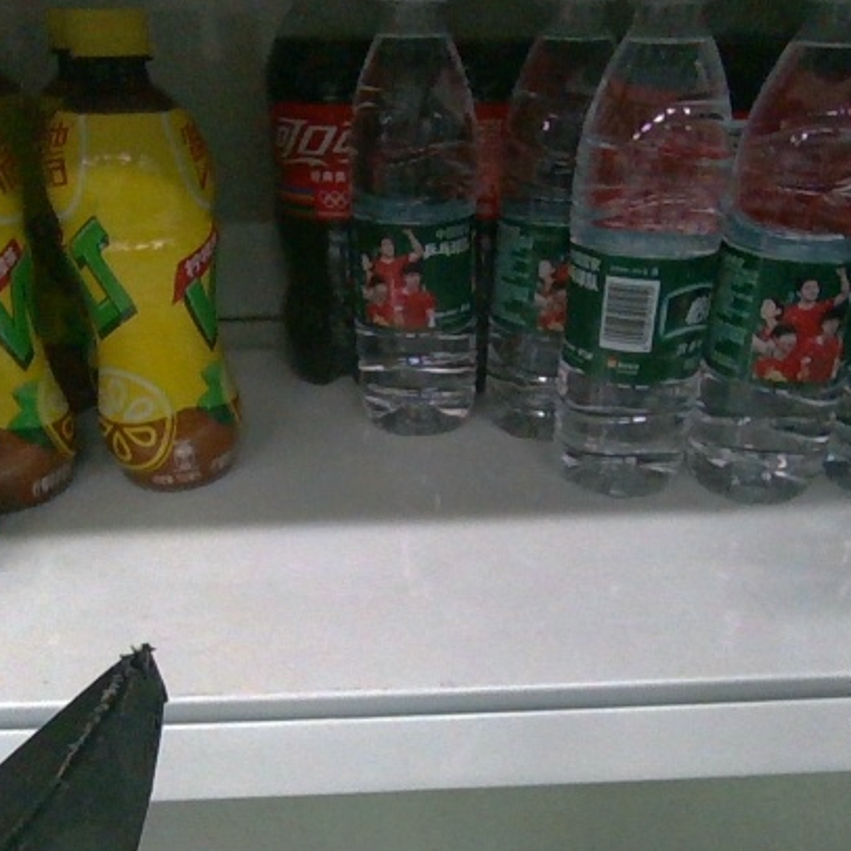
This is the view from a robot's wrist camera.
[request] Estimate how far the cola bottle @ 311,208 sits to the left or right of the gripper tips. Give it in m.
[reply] 0.069 meters to the left.
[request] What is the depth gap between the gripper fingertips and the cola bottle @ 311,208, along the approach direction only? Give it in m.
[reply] 0.393 meters.
